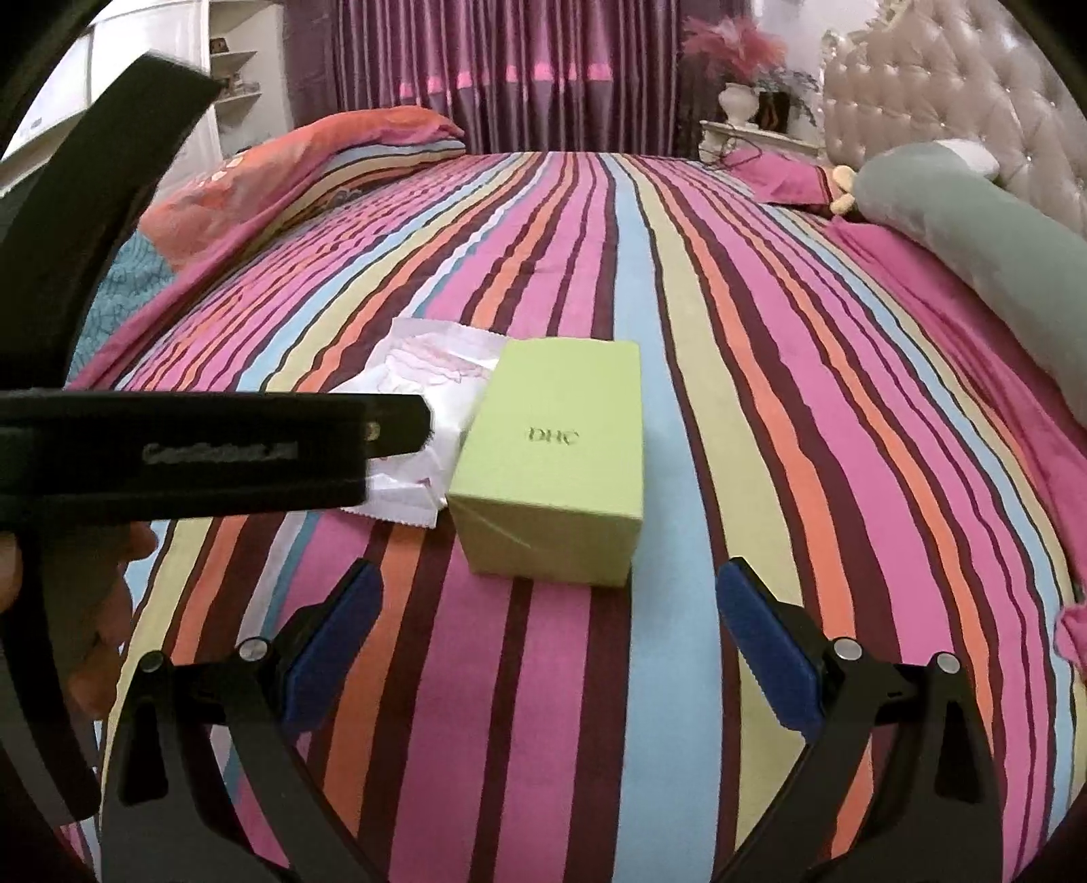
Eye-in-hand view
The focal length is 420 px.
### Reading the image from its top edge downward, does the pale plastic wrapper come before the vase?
no

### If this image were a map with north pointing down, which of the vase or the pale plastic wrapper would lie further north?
the pale plastic wrapper

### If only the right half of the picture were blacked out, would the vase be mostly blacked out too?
yes

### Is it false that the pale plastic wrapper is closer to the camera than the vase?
no

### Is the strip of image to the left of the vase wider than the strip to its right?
yes

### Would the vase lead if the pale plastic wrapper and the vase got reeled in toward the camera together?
no

